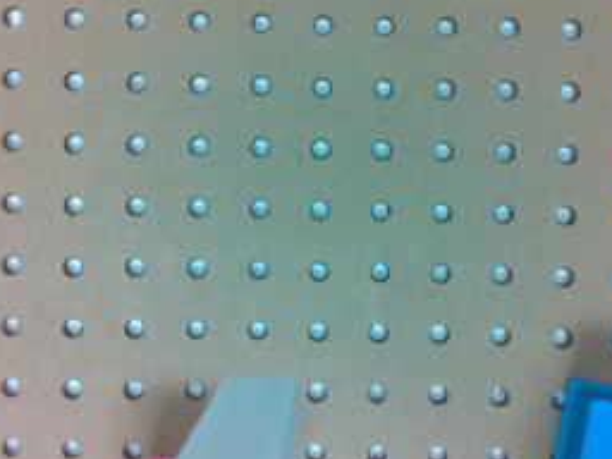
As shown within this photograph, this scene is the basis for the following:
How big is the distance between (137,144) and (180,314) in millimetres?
72

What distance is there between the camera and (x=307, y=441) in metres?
0.310

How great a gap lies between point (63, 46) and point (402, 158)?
0.479ft

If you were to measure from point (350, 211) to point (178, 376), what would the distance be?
0.324ft

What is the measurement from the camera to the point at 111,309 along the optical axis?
0.308 meters

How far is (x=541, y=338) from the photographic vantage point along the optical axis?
30.4cm

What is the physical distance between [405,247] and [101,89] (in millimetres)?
140

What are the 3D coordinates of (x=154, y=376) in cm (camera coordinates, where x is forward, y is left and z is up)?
(31.0, 6.3, -6.1)

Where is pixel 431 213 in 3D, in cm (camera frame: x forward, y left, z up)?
(30.2, -5.2, 0.6)

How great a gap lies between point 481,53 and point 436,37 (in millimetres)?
20

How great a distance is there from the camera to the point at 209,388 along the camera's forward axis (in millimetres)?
309

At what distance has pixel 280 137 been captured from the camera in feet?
0.989

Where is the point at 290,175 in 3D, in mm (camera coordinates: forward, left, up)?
(302, 6, 22)

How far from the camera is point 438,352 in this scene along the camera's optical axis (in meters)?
0.305

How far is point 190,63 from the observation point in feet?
0.987

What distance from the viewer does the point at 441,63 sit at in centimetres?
29.7

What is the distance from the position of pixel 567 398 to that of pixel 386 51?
0.160 metres

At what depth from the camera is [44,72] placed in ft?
0.995
